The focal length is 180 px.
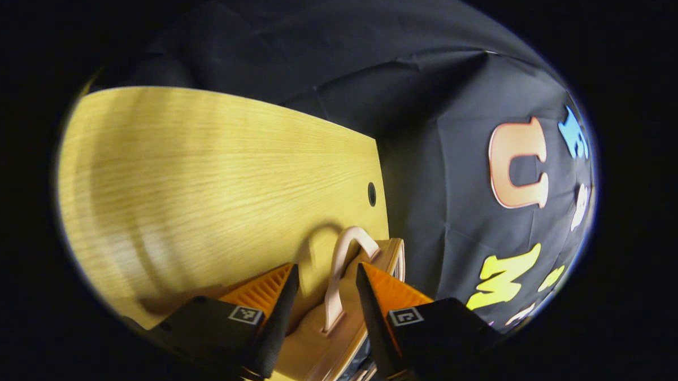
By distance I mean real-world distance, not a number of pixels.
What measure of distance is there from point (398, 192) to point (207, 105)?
0.439m

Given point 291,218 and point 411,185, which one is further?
point 411,185

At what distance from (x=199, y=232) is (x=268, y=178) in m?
0.060

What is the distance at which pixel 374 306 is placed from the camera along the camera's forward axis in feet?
0.245

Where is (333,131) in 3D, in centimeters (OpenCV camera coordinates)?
(-0.7, -8.0, 20.3)

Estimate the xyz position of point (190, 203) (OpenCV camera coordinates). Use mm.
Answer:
(-68, 7, 62)

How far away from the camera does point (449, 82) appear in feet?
0.988

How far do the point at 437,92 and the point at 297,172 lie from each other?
16.63 inches

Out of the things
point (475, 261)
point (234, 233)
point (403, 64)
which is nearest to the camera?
point (234, 233)

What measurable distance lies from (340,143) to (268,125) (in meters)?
0.127

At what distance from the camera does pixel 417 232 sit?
0.435m

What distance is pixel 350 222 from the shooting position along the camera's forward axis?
23.7 centimetres

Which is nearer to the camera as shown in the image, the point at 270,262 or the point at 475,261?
the point at 270,262

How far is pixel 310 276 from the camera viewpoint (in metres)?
0.145

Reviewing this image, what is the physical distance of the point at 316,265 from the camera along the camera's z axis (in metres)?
0.156

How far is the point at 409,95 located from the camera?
0.364 metres

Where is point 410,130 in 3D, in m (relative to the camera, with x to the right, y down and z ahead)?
(0.176, -0.166, 0.393)

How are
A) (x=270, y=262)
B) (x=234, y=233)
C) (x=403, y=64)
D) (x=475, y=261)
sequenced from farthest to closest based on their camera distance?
(x=475, y=261)
(x=403, y=64)
(x=270, y=262)
(x=234, y=233)

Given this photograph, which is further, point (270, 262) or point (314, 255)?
point (314, 255)

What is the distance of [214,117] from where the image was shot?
2.80 inches

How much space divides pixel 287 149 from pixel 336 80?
0.385 meters

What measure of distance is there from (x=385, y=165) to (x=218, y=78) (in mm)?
499

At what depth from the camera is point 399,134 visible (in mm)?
409
